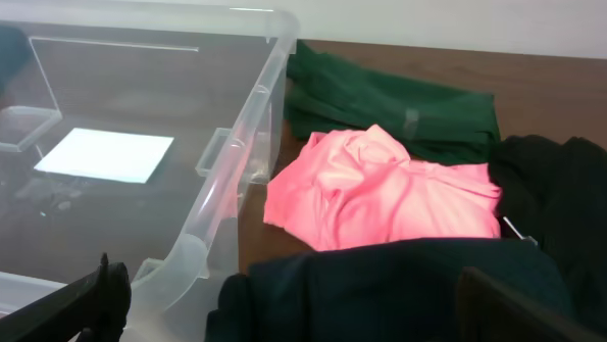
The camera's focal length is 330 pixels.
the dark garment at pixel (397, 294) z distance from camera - 19.3 cm.
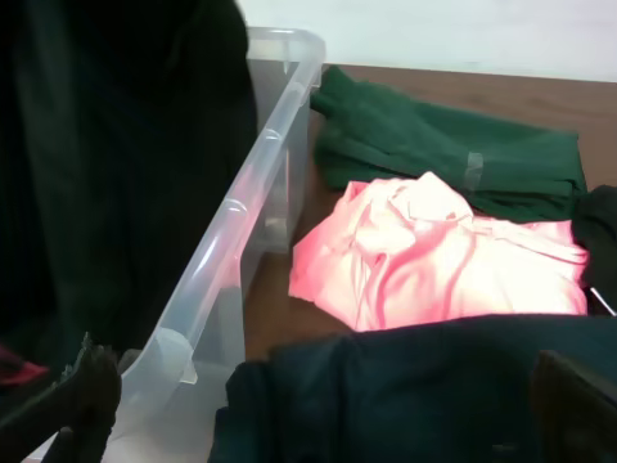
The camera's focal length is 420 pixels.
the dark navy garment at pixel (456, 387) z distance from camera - 18.2 cm.
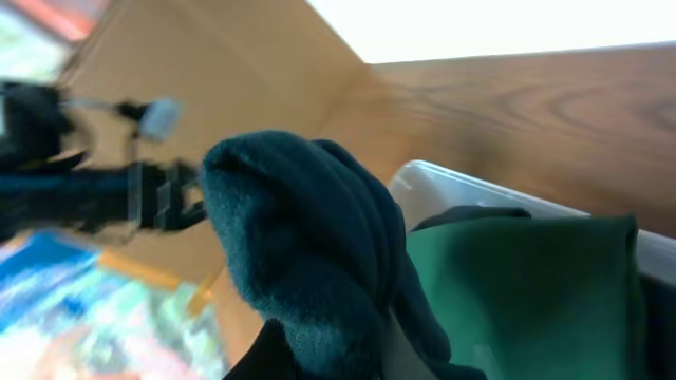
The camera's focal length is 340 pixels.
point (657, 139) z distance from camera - 36.3 cm.
